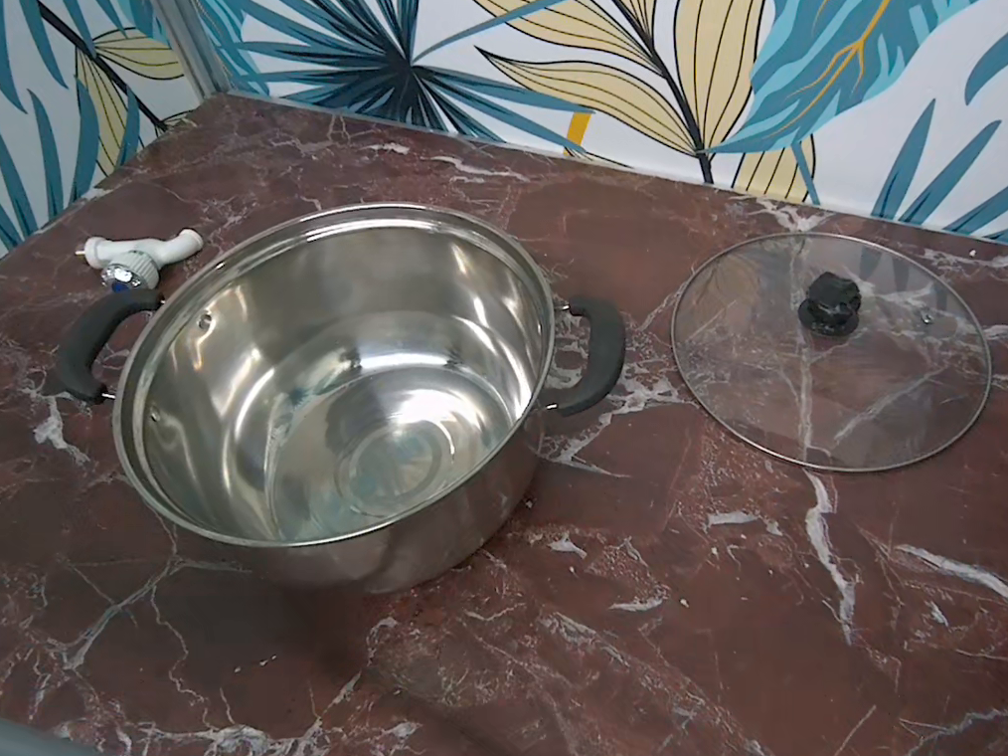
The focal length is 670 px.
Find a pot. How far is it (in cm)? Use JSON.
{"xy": [333, 397], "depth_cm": 52.1}
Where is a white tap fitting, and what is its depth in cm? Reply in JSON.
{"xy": [127, 265], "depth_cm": 59.6}
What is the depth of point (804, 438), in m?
0.491
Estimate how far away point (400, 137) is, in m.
0.761
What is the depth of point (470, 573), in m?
0.443
